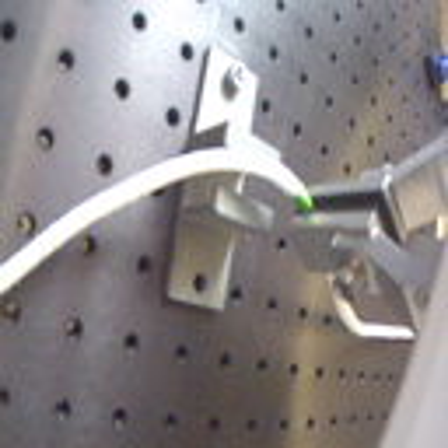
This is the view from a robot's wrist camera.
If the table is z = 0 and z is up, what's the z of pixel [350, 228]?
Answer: ~71 mm.
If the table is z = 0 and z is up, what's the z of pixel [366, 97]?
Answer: ~0 mm.
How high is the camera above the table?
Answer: ~137 mm.
